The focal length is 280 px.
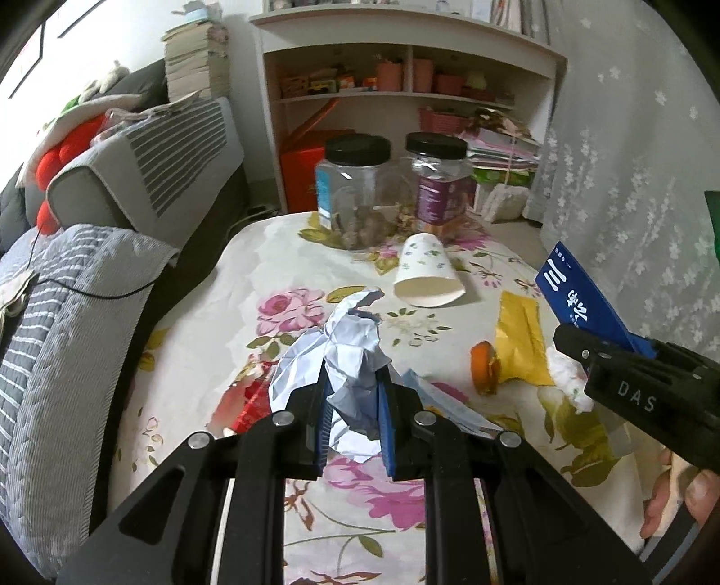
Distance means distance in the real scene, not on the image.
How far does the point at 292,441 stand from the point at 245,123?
1.21m

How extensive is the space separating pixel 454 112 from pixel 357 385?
1.22 meters

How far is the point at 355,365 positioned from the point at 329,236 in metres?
0.36

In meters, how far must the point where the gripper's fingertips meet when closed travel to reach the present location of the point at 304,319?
0.21

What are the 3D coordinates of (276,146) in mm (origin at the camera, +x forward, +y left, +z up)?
(730, 240, 459)

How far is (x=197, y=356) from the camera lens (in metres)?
0.30

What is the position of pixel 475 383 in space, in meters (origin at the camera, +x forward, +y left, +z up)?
(0.254, -0.123, -0.088)

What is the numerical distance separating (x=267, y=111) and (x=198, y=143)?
0.709 ft

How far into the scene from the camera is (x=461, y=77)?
0.78 meters

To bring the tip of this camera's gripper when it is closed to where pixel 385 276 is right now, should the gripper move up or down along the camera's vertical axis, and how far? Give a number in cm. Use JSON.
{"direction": "up", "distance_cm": 6.2}

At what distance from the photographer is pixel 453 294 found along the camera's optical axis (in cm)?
32.3

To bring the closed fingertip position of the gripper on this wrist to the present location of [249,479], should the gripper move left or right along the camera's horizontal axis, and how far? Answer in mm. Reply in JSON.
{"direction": "left", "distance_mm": 24}

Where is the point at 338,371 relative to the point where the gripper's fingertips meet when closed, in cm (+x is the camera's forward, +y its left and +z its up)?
(-3.2, 0.6, 0.8)

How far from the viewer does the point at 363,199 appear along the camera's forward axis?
1.187ft

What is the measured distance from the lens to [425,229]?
400 millimetres

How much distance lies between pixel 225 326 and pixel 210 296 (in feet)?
0.25

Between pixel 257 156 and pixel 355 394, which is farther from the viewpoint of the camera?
pixel 257 156

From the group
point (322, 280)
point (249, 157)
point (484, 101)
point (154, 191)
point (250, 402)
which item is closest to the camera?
point (250, 402)

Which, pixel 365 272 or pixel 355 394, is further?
pixel 365 272

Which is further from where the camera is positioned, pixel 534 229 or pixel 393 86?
pixel 534 229

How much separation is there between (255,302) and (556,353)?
1.238 ft

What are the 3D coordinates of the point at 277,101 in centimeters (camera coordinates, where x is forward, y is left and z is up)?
(74.6, 26.4, 67.1)

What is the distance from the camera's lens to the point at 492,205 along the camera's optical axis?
910 millimetres

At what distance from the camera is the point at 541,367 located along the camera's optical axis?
0.825ft

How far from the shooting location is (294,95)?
2.641 feet

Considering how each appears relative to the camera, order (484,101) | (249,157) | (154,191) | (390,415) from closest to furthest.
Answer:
(390,415) → (154,191) → (484,101) → (249,157)

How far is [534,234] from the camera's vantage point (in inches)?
35.26
